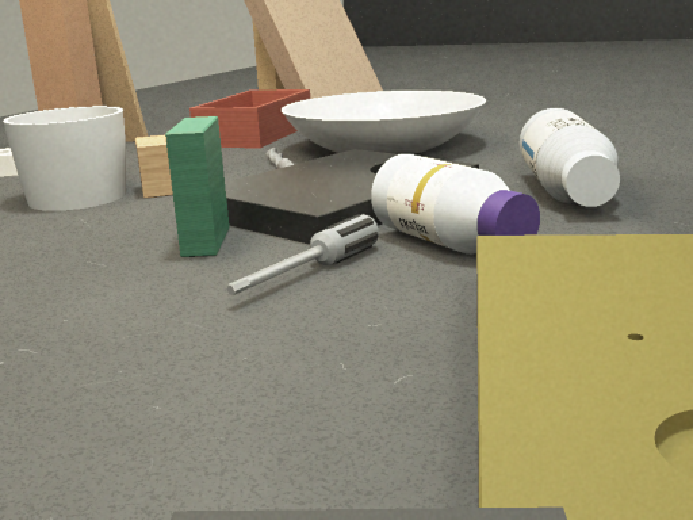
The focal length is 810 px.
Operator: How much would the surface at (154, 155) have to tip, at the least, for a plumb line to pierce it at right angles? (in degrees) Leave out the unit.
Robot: 90
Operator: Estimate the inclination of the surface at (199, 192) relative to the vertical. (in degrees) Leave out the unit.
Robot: 0
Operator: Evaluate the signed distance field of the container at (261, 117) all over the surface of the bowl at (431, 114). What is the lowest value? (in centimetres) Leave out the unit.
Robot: 3.0
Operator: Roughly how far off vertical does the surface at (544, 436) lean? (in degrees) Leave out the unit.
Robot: 90
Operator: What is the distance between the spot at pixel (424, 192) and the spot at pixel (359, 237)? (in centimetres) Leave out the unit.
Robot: 4.1
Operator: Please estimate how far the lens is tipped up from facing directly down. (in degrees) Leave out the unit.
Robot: 72
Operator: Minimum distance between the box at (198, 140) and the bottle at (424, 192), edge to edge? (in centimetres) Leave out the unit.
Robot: 8.6
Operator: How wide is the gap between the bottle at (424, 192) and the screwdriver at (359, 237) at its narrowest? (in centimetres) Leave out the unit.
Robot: 1.2
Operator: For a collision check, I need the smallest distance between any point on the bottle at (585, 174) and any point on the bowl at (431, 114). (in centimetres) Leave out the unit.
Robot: 7.5
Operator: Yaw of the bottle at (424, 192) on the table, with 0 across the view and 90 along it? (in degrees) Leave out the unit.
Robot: 57
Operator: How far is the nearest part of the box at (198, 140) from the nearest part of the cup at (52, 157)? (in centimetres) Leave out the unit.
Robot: 10.8
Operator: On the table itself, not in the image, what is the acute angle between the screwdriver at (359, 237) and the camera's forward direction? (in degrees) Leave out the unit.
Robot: 38
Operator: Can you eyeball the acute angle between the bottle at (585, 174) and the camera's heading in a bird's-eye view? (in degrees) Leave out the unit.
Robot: 4
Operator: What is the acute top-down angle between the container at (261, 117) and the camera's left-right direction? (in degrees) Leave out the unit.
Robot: 71
